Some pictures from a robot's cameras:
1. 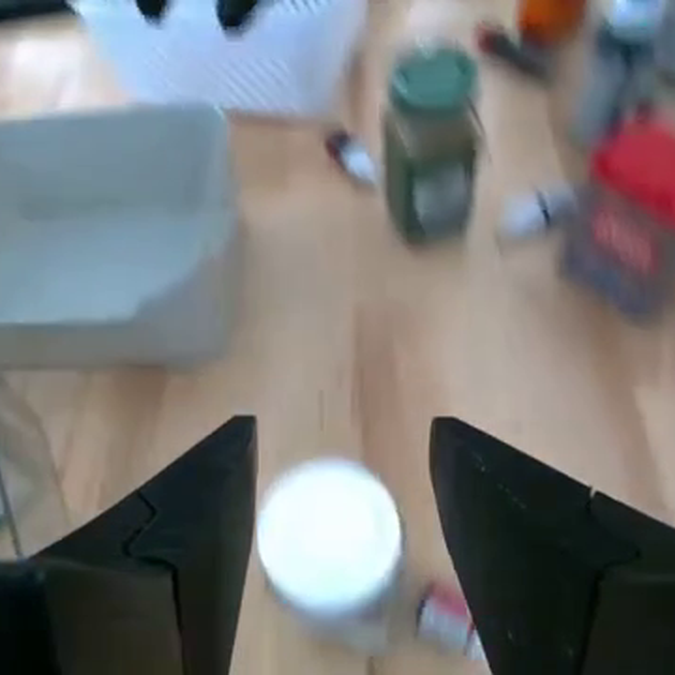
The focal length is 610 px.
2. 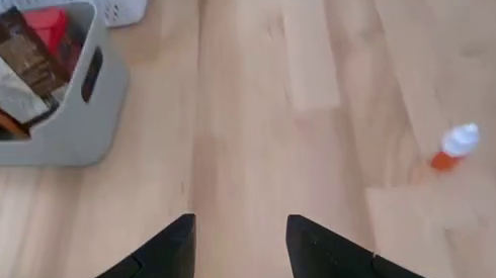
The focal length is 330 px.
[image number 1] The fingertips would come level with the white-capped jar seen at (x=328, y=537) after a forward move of 5.7 centimeters.
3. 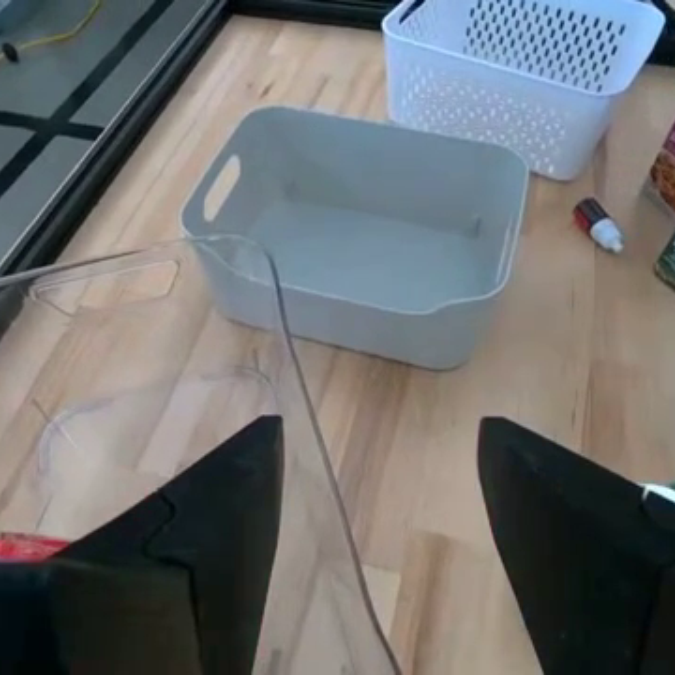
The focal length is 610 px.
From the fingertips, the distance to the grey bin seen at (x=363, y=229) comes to 36.5 centimeters.
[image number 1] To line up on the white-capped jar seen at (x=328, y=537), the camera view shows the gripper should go down.
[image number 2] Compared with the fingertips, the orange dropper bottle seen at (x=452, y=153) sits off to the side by 15.9 centimeters right.
